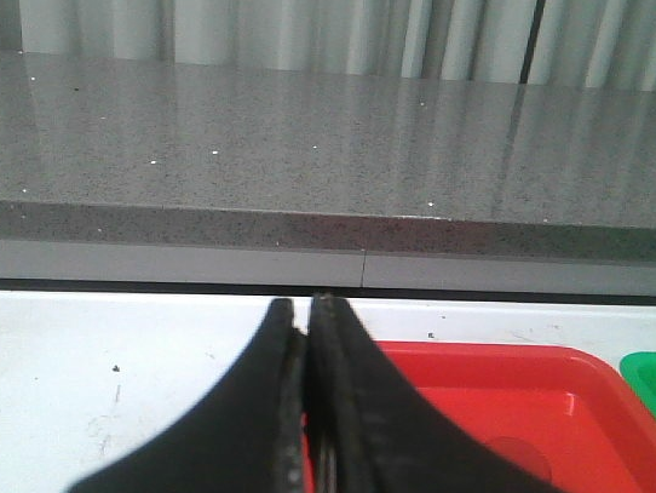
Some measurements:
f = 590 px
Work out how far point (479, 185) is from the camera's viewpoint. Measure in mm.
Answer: approximately 664 mm
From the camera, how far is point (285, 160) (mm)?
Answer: approximately 690 mm
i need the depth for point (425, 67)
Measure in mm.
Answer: approximately 1174 mm
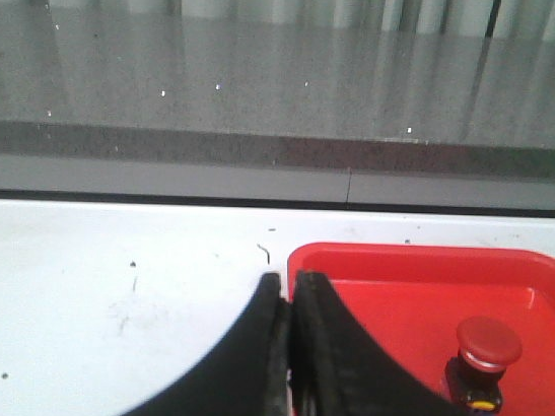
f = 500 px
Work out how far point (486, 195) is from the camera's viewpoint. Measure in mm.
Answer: approximately 581 mm
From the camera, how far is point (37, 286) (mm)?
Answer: approximately 447 mm
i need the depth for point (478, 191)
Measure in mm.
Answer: approximately 578 mm
